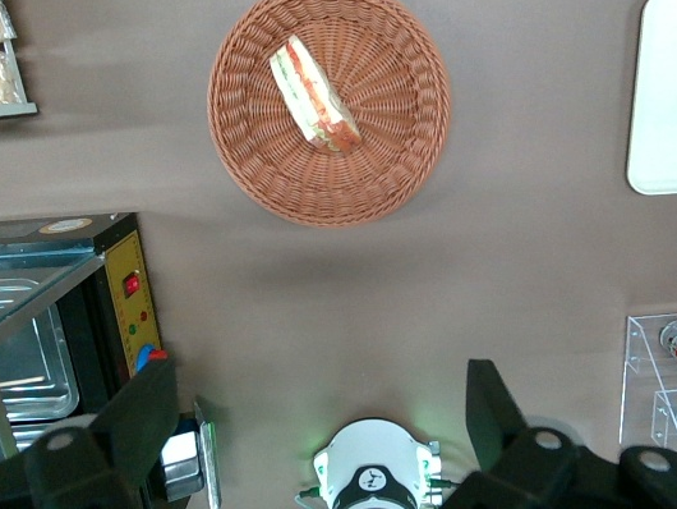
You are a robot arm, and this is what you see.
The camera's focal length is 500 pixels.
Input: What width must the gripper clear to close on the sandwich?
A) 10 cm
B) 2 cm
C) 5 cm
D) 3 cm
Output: C
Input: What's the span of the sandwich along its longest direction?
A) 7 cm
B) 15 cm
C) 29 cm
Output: B
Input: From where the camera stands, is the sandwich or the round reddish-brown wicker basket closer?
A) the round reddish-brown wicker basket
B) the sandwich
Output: B
